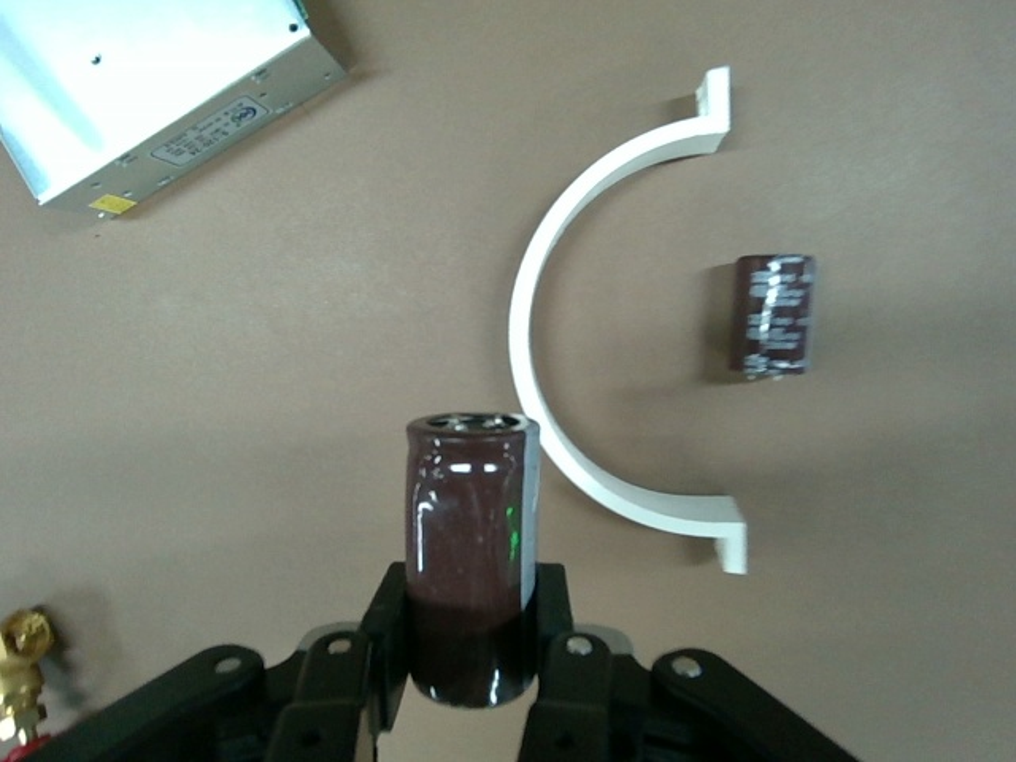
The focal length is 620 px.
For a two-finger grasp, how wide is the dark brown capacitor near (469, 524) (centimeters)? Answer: 2.9 cm
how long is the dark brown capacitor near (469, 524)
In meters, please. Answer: 0.064 m
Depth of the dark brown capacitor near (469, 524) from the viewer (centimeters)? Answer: 12.9 cm
